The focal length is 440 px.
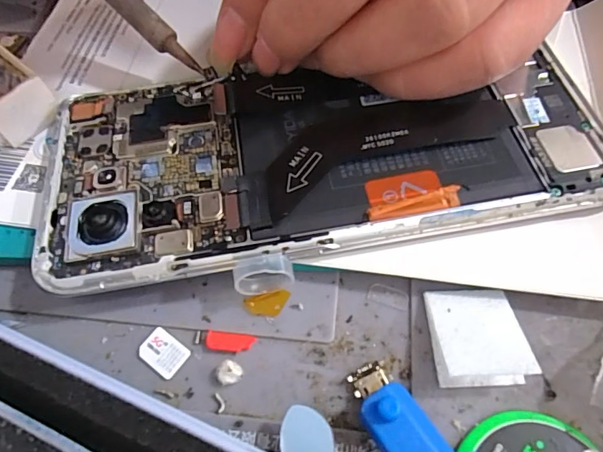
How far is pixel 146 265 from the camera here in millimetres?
114

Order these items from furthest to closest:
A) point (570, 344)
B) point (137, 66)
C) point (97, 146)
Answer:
point (137, 66), point (97, 146), point (570, 344)

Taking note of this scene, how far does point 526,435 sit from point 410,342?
32 mm

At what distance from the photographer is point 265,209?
0.12 meters

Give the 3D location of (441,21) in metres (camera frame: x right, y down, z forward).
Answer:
(0.033, -0.048, 0.102)

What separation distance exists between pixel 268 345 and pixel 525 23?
108mm

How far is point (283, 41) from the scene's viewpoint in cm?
12.1

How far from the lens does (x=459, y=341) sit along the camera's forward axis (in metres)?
0.10

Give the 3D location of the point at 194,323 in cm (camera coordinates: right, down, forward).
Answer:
(-3.0, 2.7, 12.0)

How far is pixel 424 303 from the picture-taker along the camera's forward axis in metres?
0.12

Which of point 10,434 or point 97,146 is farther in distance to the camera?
point 97,146

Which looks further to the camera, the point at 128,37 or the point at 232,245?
the point at 128,37

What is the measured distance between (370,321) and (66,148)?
0.11 m

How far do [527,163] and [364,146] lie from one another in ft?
0.15

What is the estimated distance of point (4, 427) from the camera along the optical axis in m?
0.09

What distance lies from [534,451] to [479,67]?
95 mm

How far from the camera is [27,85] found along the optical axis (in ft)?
0.44

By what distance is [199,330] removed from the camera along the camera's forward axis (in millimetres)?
119

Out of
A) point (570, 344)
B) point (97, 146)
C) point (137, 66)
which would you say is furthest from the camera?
point (137, 66)

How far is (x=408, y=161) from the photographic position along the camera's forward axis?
12.5cm

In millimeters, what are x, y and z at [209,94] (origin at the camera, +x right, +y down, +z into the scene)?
(-31, -44, 146)

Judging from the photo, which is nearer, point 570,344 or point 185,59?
point 570,344

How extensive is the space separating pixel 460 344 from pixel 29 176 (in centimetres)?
13.7
